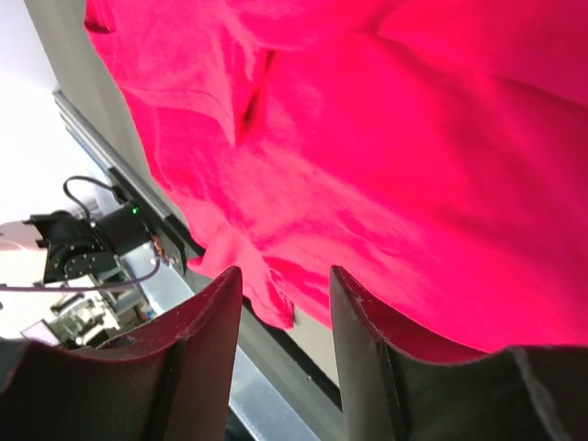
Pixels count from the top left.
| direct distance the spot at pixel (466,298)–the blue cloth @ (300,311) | not in view |
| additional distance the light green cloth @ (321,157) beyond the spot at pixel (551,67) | not visible |
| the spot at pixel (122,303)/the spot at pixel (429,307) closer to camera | the spot at pixel (429,307) |
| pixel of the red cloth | (414,137) |
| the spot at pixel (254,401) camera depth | 24.1 inches |
